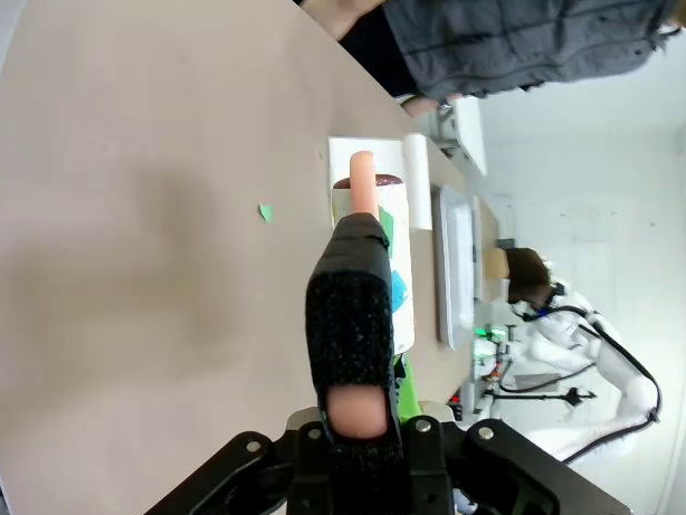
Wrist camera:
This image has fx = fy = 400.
Please tell me whether pixel 125,239 or pixel 211,51 is farther from the camera.
A: pixel 211,51 B: pixel 125,239
Answer:
A: pixel 211,51
Tell me how far it is between pixel 125,239 and pixel 508,107.
A: 12199 millimeters B: 7153 millimeters C: 2459 millimeters D: 4194 millimeters
Answer:
D: 4194 millimeters
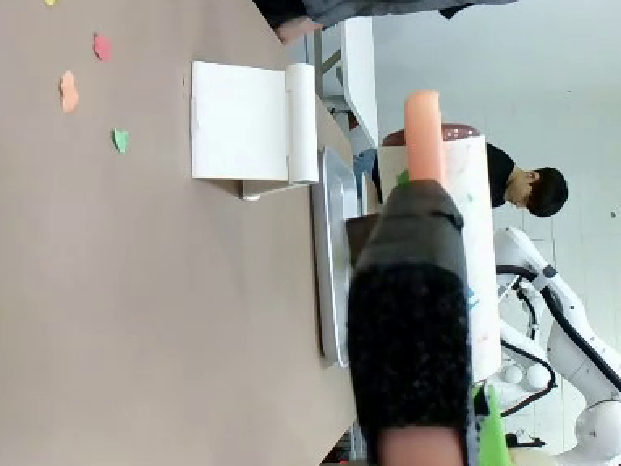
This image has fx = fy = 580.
Please tell me whether pixel 536,135 or pixel 429,436 is farther from the camera.
A: pixel 536,135 B: pixel 429,436
Answer:
A: pixel 536,135
Tell me how far it is between pixel 141,258 and pixel 351,33.
A: 2175 millimeters B: 1299 millimeters
Answer:
B: 1299 millimeters
